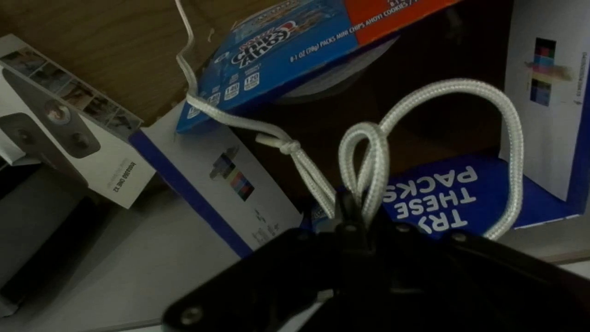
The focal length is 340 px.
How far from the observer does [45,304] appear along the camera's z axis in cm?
45.0

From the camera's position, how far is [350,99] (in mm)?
434

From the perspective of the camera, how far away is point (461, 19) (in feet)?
1.20

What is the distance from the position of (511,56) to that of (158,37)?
1.215 feet

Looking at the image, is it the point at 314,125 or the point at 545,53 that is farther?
the point at 314,125

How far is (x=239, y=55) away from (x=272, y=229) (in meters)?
0.14

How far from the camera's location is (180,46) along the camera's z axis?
1.359 feet

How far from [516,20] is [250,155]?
0.684 ft

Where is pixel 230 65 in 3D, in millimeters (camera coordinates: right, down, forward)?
(-46, -71, 235)

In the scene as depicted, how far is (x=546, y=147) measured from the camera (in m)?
0.23

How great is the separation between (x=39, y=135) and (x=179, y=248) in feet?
0.75

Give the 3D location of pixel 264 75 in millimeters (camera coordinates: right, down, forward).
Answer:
(-18, -54, 196)

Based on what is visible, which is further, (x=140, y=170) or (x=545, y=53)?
(x=140, y=170)

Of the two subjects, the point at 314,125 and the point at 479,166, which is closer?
the point at 479,166

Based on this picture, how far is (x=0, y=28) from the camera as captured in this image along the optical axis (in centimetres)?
41.7

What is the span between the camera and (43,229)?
46.5 centimetres

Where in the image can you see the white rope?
(516, 139)

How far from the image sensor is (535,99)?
0.23 metres
